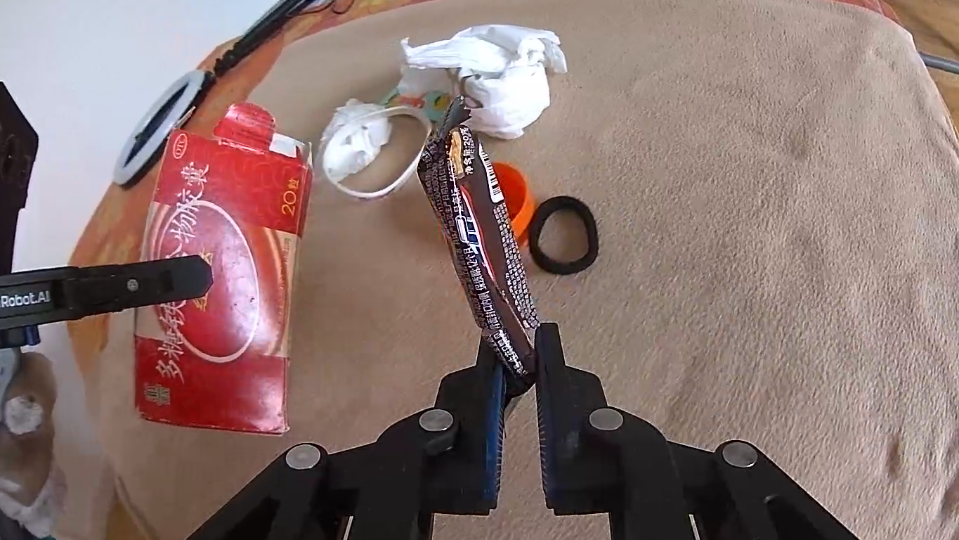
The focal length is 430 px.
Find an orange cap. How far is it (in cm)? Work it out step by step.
Location: (514, 186)
Endpoints: (507, 164), (528, 230)
Span in the image = √((528 - 507)² + (230 - 164)²) = 69 px
Physical span ≈ 3.3 cm
Depth = focal length × physical span / span in the image = 430 × 3.3 / 69 = 20.6 cm
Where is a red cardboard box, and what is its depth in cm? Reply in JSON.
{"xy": [230, 196], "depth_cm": 16.8}
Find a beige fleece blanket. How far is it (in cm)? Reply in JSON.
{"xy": [792, 285], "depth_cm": 15.9}
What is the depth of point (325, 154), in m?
0.238
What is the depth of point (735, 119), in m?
0.214
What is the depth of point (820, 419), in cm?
12.5
